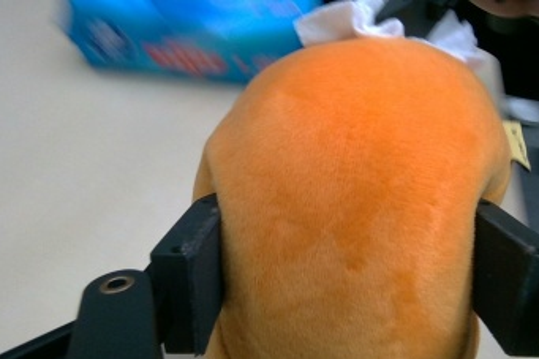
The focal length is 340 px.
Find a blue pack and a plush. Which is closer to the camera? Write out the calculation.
Blue pack: at (206, 38), depth ≈ 26.3 cm
Plush: at (354, 160), depth ≈ 7.5 cm
Comparison: 7.5 < 26.3
Closer to the camera: plush
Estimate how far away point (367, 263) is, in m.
0.070
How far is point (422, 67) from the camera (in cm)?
8.8
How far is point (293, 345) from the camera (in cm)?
7.2
